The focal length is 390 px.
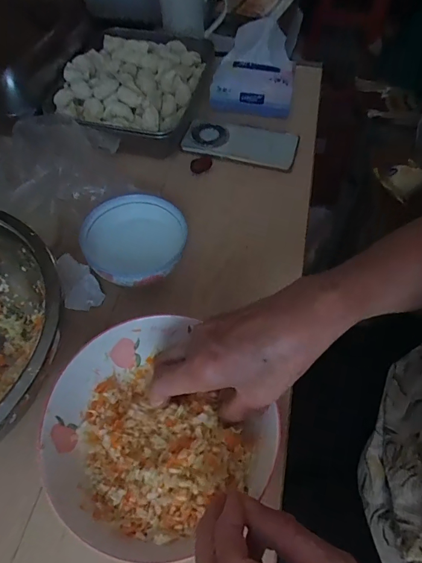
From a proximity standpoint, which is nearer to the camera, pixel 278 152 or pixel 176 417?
pixel 176 417

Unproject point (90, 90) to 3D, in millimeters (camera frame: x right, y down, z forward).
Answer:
(-167, -264, 542)

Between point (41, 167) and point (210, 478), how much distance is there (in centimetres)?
35.0

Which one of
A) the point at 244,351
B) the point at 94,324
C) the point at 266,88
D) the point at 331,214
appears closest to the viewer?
the point at 244,351

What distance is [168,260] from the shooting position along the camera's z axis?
402 mm

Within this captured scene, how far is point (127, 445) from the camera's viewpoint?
0.312 m

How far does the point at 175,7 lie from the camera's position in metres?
0.660

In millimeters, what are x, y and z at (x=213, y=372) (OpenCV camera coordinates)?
(1, 61, 264)

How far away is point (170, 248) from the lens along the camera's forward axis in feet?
1.358

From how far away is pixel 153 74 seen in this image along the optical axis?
56.9 centimetres

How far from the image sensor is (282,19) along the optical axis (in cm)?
100.3

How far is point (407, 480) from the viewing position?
318 millimetres

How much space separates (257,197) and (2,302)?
317mm

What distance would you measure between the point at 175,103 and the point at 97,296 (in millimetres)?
302

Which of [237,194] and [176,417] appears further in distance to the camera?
[237,194]

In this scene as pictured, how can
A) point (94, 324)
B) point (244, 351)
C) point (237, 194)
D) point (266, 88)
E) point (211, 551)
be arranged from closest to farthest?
point (211, 551) < point (244, 351) < point (94, 324) < point (237, 194) < point (266, 88)

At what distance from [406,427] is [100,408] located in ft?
0.876

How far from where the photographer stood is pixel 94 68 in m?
0.572

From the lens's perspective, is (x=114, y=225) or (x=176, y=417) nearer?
(x=176, y=417)

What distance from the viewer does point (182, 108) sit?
55.1 centimetres

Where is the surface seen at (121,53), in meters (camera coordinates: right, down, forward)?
(-0.135, -0.343, 0.592)

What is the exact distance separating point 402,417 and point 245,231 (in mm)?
259

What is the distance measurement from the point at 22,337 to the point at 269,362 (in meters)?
0.258
